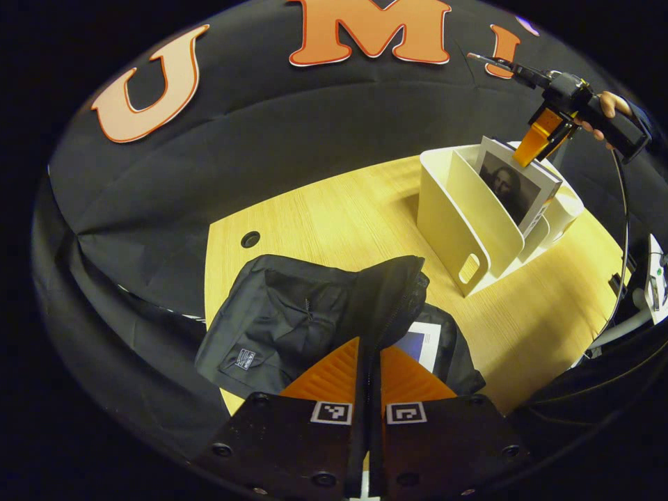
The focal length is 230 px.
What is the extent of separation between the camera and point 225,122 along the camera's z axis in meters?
0.335

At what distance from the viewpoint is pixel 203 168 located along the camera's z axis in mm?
417

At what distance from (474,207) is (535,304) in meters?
0.263

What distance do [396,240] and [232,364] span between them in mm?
405

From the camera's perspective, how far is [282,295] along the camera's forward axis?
1.173 feet

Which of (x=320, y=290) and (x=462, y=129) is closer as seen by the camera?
(x=320, y=290)

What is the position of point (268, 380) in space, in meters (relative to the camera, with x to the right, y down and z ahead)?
(-0.100, 0.209, 0.260)

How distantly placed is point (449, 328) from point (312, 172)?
0.503 metres

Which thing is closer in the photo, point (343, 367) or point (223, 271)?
point (343, 367)

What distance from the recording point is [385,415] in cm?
6.0

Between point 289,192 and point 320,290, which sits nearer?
point 320,290

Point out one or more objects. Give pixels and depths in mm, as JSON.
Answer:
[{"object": "floppy schoolbag", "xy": [307, 313], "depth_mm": 335}]

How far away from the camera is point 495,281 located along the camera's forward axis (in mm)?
347

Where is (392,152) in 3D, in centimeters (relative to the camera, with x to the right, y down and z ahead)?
(15.2, -31.0, 54.3)

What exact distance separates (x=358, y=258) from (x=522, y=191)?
1.113 ft

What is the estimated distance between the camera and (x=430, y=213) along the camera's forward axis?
14.57 inches

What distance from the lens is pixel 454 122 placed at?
476mm

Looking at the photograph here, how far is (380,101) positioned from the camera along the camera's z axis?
0.384m
